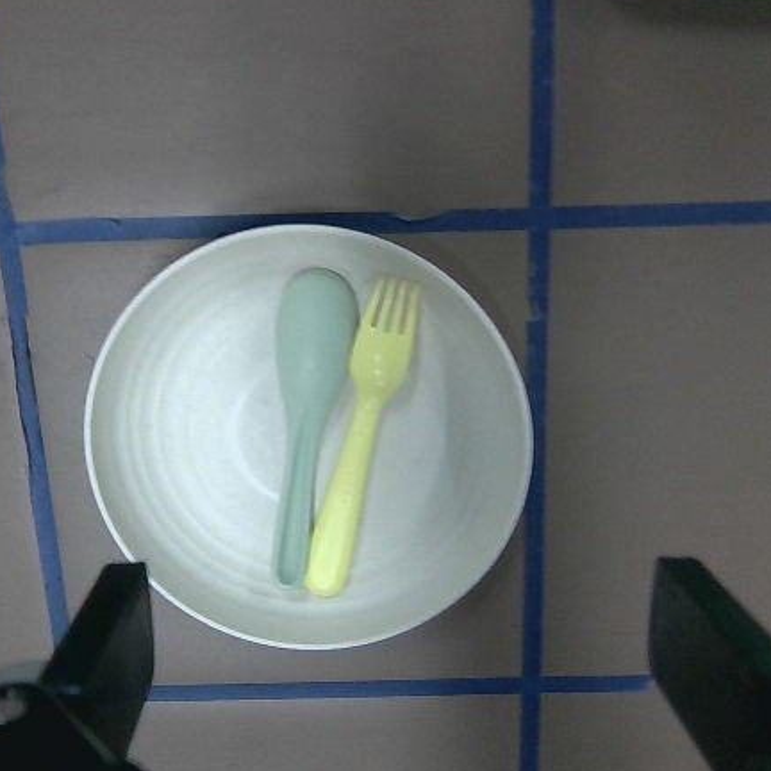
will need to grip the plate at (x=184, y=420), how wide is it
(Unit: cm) 20.0 cm
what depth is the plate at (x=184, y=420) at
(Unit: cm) 39.3 cm
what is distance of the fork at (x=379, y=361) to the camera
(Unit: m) 0.368 m
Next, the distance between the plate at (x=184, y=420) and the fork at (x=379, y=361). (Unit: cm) 9.8 cm
